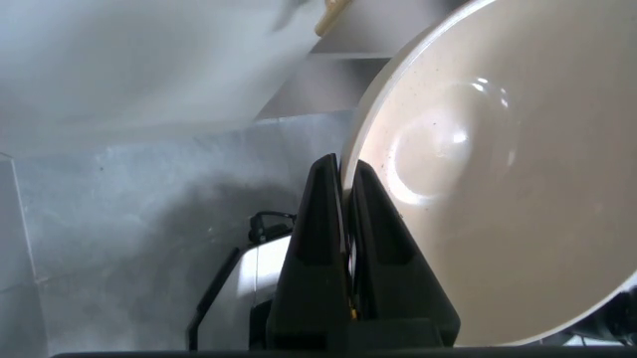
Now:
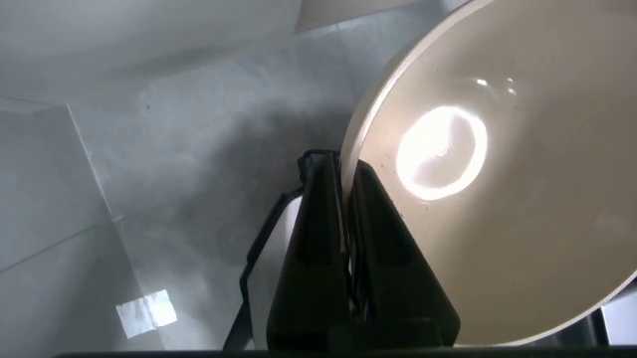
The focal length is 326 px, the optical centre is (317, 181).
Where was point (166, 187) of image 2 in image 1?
[106, 247]
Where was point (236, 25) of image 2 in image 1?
[219, 111]
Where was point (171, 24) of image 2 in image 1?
[178, 105]
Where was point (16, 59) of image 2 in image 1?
[45, 116]
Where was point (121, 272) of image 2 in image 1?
[36, 342]
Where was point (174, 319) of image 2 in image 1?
out of view
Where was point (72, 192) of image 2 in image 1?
[5, 246]
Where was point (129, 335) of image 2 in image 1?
out of view
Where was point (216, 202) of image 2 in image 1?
[156, 263]
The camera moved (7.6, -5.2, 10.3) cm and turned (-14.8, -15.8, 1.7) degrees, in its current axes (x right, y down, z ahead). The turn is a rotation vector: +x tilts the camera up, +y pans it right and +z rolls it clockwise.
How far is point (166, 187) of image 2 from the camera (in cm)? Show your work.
Same point in image 1: (106, 247)
Lens distortion: small
Without the rotation = (106, 247) rotated by (14.8, 15.8, -1.7) degrees = (220, 163)
Shift in x = 220 − 166 = 54 px
Pixels from centre = 220 − 317 = -97 px
Depth = (focal length × move right − pixels from centre × move ahead) ÷ shift = (326 × 7.6 − (-97) × 10.3) ÷ 54 = (2477.6 − (-999.1)) ÷ 54 = 3476.7 ÷ 54 = 64.4 cm
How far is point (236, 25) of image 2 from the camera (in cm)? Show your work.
Same point in image 1: (219, 111)
Lens distortion: small
Without the rotation = (219, 111) rotated by (14.8, 15.8, -1.7) degrees = (304, 23)
Shift in x = 304 − 236 = 68 px
Pixels from centre = 304 − 317 = -13 px
Depth = (focal length × move right − pixels from centre × move ahead) ÷ shift = (326 × 7.6 − (-13) × 10.3) ÷ 68 = (2477.6 − (-133.9)) ÷ 68 = 2611.5 ÷ 68 = 38.4 cm
